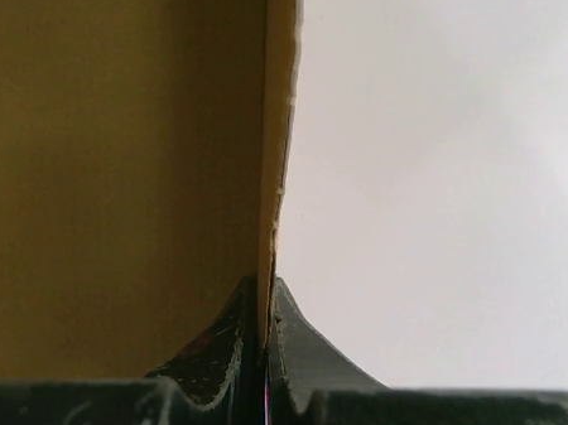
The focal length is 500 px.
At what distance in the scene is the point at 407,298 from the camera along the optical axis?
66.2 centimetres

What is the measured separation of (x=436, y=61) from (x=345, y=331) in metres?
0.371

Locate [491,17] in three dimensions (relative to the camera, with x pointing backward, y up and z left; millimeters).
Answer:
(-533, 209, -222)

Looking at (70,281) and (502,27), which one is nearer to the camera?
(70,281)

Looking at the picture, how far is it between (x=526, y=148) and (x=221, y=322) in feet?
1.857

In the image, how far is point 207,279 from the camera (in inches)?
6.09

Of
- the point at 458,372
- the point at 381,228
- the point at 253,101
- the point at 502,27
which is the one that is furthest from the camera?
the point at 458,372

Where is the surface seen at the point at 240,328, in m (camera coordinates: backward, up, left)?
(-0.100, -0.024, 0.009)

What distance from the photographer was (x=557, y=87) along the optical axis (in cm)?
55.1

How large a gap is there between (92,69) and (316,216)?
1.647 feet

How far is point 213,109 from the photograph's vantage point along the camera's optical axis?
0.146m

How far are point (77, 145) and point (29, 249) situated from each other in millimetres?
38

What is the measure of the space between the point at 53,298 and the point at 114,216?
0.115 feet

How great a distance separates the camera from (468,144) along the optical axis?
0.583 m

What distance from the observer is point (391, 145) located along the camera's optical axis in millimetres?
594

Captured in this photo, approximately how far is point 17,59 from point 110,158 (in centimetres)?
4.0

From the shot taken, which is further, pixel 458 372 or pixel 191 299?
pixel 458 372

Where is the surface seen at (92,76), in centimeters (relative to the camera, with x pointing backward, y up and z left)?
(-14.7, 4.1, 5.7)

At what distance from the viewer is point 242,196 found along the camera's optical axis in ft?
0.480

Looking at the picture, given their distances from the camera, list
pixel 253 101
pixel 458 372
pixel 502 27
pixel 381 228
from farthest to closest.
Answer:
1. pixel 458 372
2. pixel 381 228
3. pixel 502 27
4. pixel 253 101

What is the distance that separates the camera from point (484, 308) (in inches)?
25.75

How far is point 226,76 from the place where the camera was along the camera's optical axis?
143 millimetres

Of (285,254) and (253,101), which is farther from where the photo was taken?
(285,254)
